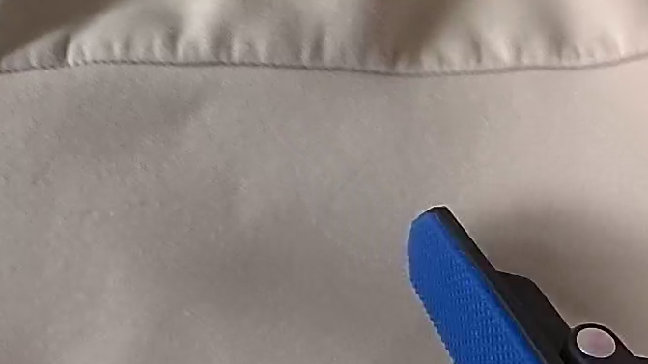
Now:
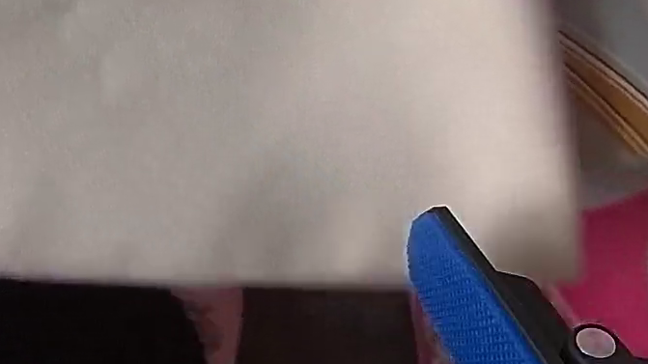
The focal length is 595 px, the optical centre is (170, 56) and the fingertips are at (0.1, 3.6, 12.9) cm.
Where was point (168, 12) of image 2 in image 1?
[319, 123]
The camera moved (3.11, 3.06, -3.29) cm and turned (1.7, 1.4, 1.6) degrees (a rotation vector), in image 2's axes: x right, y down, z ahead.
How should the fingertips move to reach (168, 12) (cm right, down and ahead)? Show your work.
Match in image 1: (319, 123)
Lens distortion: small
Corrected for the turn = (319, 123) rotated by (-1.7, -1.4, -1.6) degrees = (306, 137)
Shift in x = 306 - 168 = 138 px
Pixels from centre = 306 - 170 = 136 px
Depth = (focal length * move right - pixels from centre * move ahead) / shift = (595 * 3.11 - 136 * (-3.29)) / 138 = (1850.45 - (-447.44)) / 138 = 2297.89 / 138 = 16.7 cm
Right of the camera = (x - centre x) * depth / focal length = (168 - 170) * 16.7 / 595 = -0.1 cm
Down from the camera = (y - centre y) * depth / focal length = (12 - 56) * 16.7 / 595 = -1.2 cm
Offset = (right, down, depth) - fingertips = (-0.1, -1.2, 16.7) - (0.1, 3.6, 12.9) = (-0.2, -4.8, 3.8) cm
Between the fingers? no
